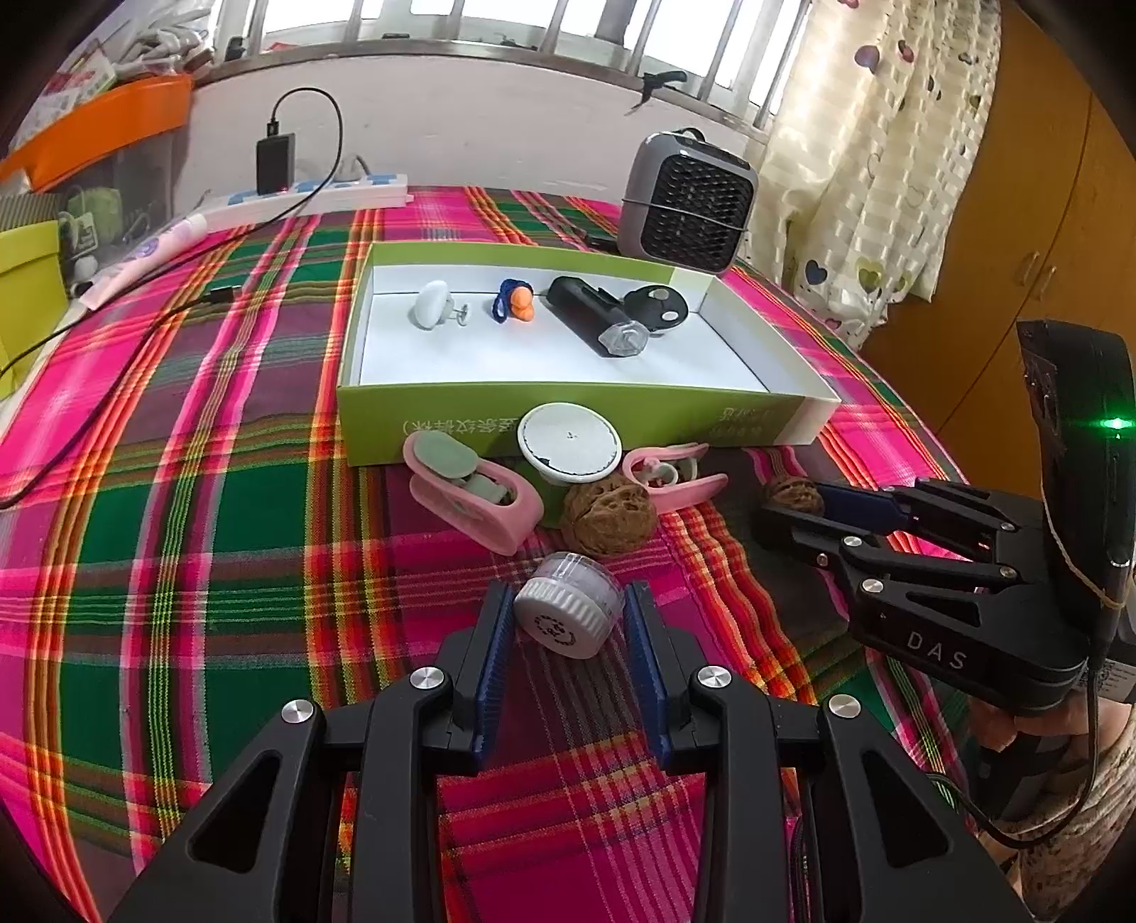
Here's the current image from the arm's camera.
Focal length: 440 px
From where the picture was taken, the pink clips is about 13.1 centimetres away.
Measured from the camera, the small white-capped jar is 10.7 centimetres away.
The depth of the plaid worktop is 11.6 centimetres.
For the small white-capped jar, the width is 2.6 centimetres.
